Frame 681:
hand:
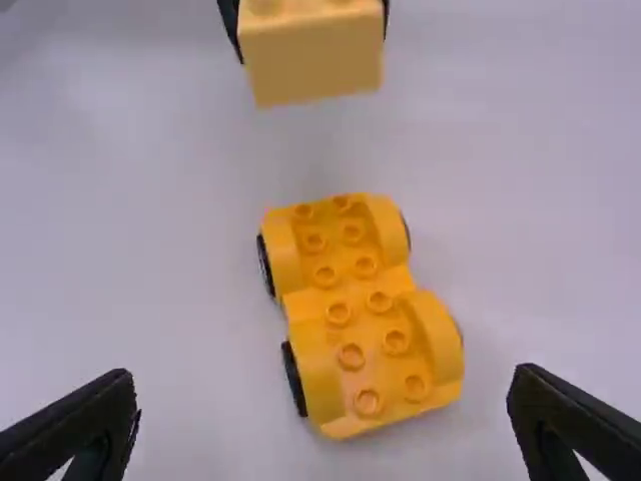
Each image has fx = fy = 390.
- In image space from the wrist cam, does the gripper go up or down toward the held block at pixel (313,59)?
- Needs to go up.
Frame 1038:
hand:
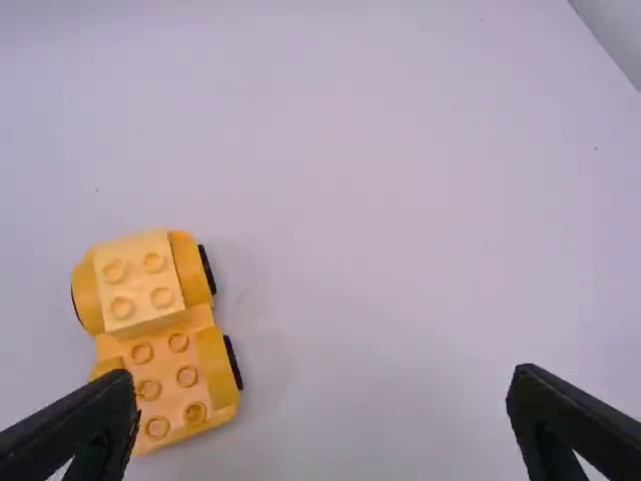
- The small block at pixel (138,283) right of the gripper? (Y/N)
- N
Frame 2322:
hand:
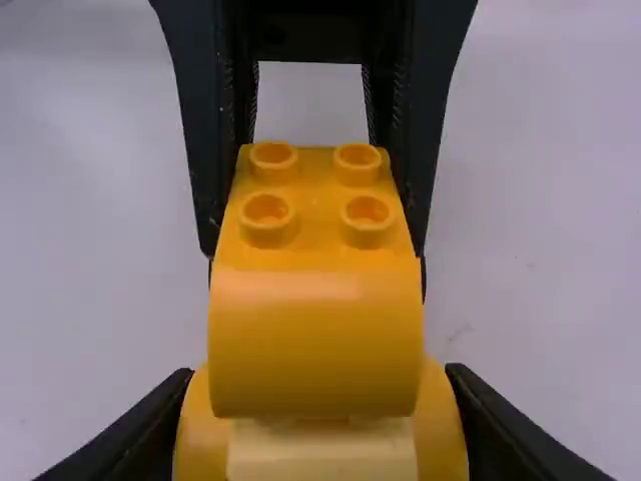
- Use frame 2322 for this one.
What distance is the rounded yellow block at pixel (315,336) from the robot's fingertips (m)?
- 0.042 meters away.
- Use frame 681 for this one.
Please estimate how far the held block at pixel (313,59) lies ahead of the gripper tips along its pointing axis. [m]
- 0.028 meters in the pointing direction.
